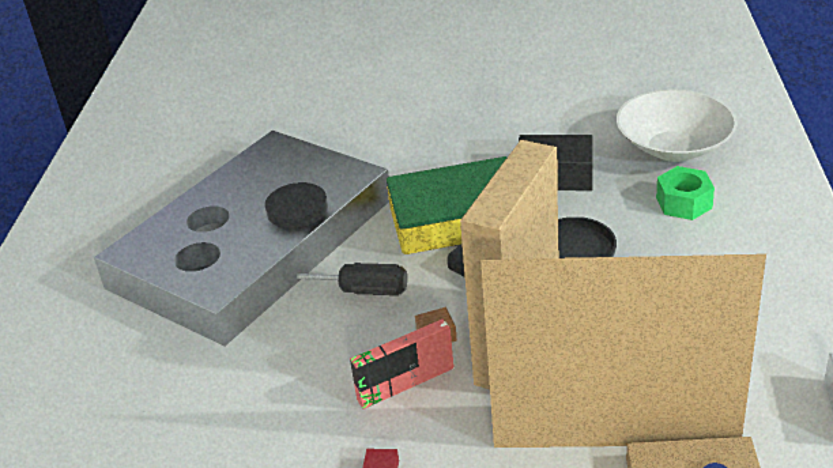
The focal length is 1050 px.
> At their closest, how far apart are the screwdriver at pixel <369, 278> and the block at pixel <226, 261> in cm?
0.4 centimetres
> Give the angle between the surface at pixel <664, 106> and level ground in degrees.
45°
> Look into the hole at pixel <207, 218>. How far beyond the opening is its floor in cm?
1.6 centimetres
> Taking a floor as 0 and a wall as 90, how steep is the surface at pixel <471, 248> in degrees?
90°
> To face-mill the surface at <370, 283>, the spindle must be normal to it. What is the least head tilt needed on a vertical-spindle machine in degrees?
68°
